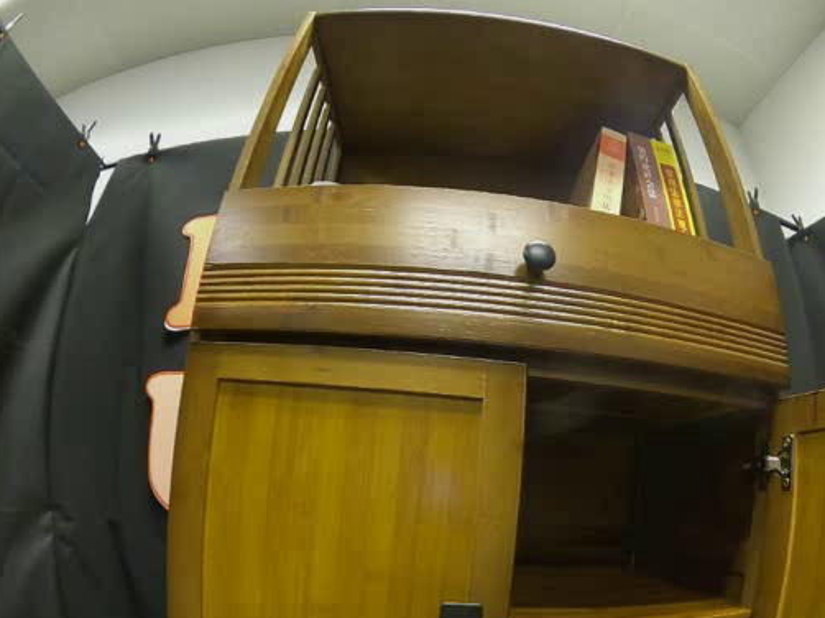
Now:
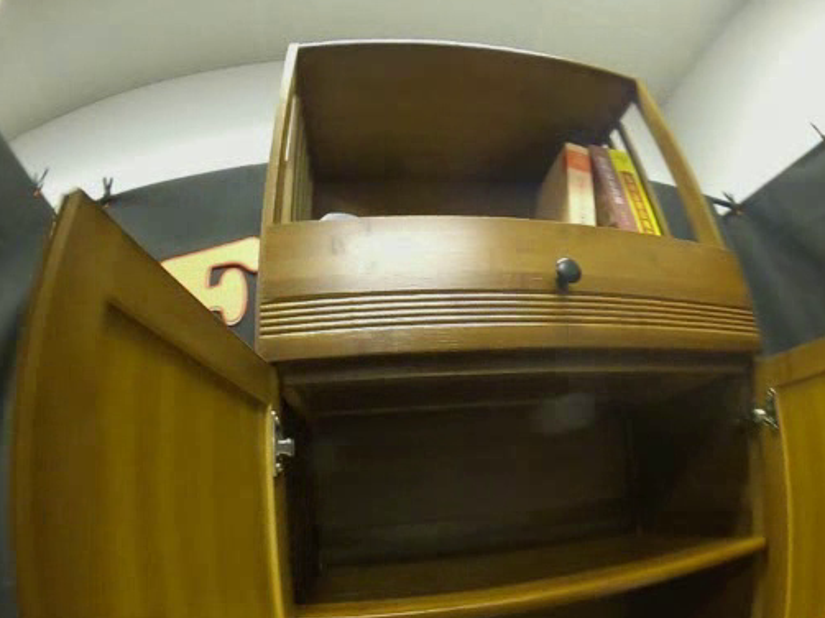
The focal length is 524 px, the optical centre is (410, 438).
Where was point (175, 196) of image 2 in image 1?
[218, 156]
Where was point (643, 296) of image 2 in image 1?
[643, 298]
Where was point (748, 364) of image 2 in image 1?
[769, 399]
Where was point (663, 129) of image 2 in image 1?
[710, 123]
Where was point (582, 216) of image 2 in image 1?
[605, 204]
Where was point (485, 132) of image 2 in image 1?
[525, 113]
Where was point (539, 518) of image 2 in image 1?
[519, 530]
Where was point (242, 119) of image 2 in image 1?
hidden
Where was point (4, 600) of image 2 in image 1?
out of view
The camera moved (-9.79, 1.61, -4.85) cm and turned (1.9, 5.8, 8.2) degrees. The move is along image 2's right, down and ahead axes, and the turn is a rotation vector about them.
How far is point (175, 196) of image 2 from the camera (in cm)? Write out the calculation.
Same point in image 1: (218, 156)
Lens distortion: too large to triangulate
Depth by eye: about 103.9 cm
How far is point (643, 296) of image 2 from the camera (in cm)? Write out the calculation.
Same point in image 1: (643, 298)
Lens distortion: too large to triangulate
Depth by eye: about 44.9 cm
